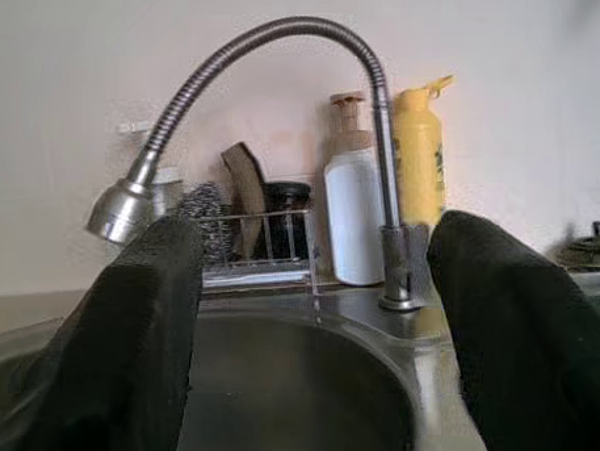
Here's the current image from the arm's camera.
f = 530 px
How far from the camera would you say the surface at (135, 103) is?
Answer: around 58.5 cm
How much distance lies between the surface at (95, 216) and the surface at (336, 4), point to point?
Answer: around 35.7 cm
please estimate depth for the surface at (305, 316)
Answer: around 49.8 cm
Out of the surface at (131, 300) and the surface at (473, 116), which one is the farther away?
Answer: the surface at (473, 116)
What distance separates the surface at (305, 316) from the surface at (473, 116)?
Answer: around 27.3 cm
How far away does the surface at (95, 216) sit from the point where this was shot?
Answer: around 33.8 cm
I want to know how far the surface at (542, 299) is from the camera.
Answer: around 7.0 cm
